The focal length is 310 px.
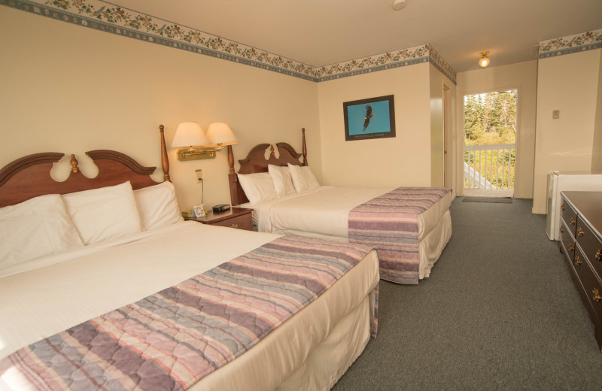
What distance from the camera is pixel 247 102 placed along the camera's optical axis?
12.1ft

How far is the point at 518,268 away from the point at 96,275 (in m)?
3.18

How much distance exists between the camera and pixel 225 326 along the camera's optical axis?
1.01m

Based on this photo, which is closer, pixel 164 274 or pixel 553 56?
pixel 164 274

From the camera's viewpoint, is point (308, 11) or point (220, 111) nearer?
point (308, 11)

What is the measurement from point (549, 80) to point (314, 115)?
10.8 feet

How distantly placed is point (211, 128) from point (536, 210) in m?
4.64

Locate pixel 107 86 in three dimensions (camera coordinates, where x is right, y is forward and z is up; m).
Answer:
(-1.53, 2.42, 0.87)

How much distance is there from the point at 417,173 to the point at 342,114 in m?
1.45

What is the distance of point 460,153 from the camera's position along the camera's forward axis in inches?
237

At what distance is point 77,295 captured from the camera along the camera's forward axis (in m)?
1.34

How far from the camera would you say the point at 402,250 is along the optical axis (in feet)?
8.21

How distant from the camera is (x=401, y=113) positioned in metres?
4.30

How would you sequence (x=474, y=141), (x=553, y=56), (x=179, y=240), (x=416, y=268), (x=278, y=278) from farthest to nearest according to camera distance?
(x=474, y=141) > (x=553, y=56) > (x=416, y=268) > (x=179, y=240) > (x=278, y=278)

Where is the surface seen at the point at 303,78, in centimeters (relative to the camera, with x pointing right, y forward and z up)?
(4, 462, 177)

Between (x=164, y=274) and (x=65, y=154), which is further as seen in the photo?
(x=65, y=154)

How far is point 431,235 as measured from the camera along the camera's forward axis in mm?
2779

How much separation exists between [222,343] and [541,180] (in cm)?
512

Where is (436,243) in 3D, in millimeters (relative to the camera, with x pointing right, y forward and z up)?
(1294, 2930, -458)

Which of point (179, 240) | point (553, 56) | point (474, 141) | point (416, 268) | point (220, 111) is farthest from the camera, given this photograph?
point (474, 141)

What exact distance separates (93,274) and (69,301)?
31cm

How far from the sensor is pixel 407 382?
1.53 m

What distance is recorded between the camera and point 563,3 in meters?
2.96
